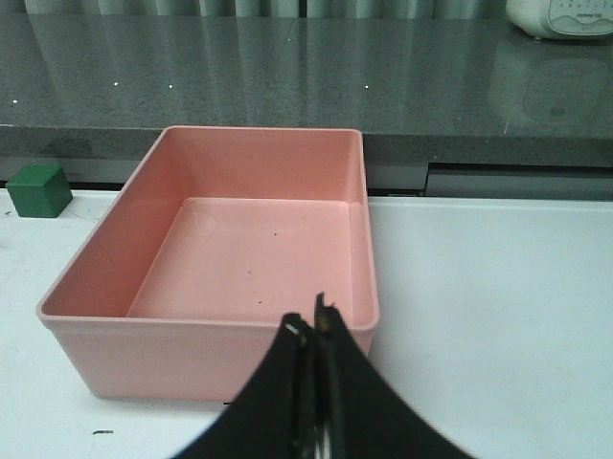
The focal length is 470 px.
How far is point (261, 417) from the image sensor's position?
71mm

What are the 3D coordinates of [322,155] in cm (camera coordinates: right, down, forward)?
(2.3, -7.8, 58.4)

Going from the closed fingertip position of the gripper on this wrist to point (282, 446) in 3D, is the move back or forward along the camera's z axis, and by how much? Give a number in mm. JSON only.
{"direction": "back", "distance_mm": 53}

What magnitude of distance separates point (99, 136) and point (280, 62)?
35.5 centimetres

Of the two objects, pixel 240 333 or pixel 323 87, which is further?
pixel 323 87

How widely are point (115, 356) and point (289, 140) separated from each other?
32.3cm

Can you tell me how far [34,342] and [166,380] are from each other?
160mm

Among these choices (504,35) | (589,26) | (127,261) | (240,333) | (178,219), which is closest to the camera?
(240,333)

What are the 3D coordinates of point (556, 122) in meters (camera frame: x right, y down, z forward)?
(0.325, -0.123, 0.612)

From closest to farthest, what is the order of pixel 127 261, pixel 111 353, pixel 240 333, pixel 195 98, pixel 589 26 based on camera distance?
pixel 240 333
pixel 111 353
pixel 127 261
pixel 195 98
pixel 589 26

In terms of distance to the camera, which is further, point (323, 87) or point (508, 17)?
point (508, 17)

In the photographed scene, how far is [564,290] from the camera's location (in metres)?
0.49

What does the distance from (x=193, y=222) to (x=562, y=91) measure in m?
0.57

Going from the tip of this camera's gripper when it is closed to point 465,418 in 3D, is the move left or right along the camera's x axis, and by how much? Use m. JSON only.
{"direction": "right", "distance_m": 0.124}

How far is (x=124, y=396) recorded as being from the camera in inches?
15.13

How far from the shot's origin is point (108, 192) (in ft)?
2.13

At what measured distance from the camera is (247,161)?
23.38 inches

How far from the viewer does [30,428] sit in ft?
1.21

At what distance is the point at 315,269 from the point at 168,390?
0.660 feet

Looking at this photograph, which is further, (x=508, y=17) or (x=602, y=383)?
(x=508, y=17)

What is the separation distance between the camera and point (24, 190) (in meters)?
0.58

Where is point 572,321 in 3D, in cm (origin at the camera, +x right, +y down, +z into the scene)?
(25.7, 9.9, 45.5)

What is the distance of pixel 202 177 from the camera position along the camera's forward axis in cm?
61.2

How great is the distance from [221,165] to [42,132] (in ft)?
0.76

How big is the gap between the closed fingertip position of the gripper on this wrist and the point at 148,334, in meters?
0.24

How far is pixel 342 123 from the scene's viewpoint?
2.011 ft

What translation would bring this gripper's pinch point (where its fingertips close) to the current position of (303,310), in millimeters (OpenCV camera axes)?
(-3, 59, 348)
